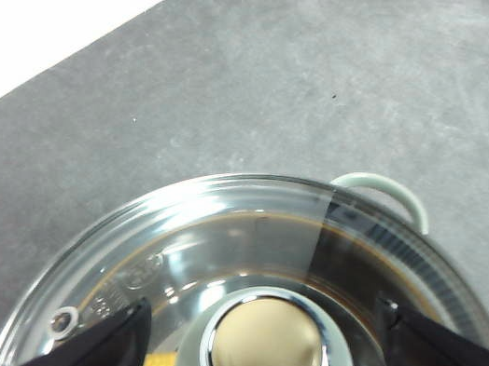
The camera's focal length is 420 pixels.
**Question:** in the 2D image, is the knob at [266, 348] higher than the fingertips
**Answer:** No.

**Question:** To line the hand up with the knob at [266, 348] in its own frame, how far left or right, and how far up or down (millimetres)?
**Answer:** It's 1 millimetre right and 22 millimetres down in the gripper's frame.

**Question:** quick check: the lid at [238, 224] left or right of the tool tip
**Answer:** left

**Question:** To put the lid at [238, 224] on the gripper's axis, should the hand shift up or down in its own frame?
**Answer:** In the gripper's own frame, the vertical direction toward the lid at [238, 224] is down.

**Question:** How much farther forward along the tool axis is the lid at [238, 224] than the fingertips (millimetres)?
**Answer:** Close to 130 millimetres.

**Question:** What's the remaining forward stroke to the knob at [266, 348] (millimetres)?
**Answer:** 9 millimetres more.

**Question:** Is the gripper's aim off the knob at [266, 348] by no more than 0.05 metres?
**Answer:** Yes

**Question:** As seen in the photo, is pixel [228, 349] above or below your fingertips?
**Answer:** In the photo, pixel [228, 349] is below the fingertips.

